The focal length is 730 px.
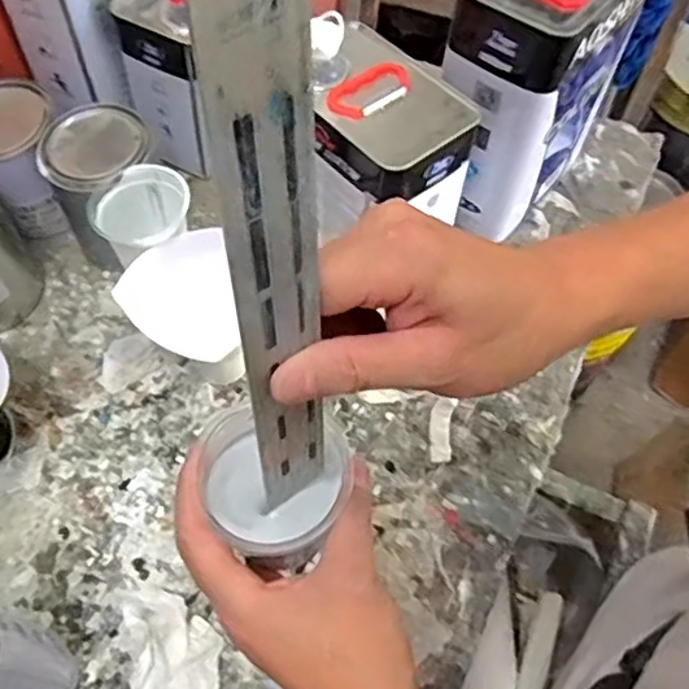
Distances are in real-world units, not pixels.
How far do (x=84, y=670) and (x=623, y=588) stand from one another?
419mm

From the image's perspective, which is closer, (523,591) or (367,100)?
(367,100)

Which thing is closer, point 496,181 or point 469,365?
point 469,365

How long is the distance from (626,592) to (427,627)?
0.15m

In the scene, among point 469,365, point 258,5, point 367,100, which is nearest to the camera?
point 258,5

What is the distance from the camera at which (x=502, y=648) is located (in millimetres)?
751

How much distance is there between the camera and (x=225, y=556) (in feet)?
1.09

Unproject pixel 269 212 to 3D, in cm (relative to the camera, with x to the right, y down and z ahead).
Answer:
(-2.2, -3.8, 20.8)

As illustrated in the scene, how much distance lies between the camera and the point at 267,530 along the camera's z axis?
0.34 metres

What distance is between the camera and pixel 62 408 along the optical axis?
66.1 centimetres

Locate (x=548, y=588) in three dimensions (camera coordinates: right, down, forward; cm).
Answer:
(20.5, 24.8, 78.9)

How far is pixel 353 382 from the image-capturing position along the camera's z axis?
266mm

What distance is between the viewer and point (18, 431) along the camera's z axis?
645 mm

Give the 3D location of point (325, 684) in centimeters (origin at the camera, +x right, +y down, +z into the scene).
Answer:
(-0.9, 13.9, 30.9)

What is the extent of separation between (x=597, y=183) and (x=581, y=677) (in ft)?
1.64

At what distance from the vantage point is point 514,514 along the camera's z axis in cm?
63.3

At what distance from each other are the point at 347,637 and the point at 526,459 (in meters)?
0.38

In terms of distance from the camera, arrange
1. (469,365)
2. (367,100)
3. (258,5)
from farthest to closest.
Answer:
1. (367,100)
2. (469,365)
3. (258,5)

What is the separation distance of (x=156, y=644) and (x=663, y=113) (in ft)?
4.86

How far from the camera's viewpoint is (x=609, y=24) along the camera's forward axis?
59.1cm

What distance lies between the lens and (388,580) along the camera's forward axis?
0.60 meters

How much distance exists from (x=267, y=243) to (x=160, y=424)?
0.47 meters
